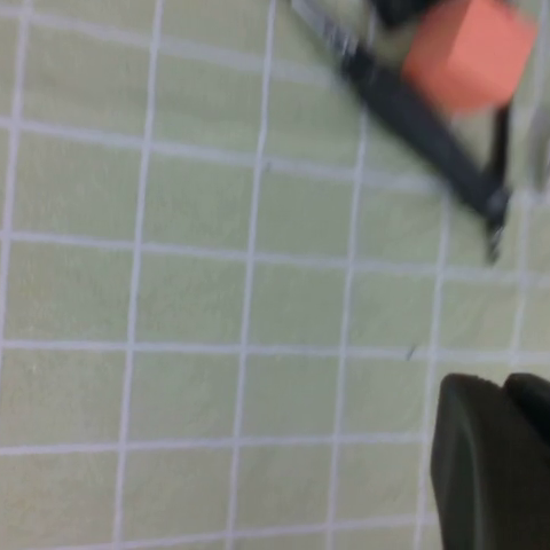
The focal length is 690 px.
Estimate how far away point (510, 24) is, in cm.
28.3
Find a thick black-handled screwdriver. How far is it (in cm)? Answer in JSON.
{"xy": [393, 102], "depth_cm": 28.8}
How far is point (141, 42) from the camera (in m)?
0.28
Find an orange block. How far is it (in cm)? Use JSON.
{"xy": [472, 45], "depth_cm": 27.8}
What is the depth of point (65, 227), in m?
0.27
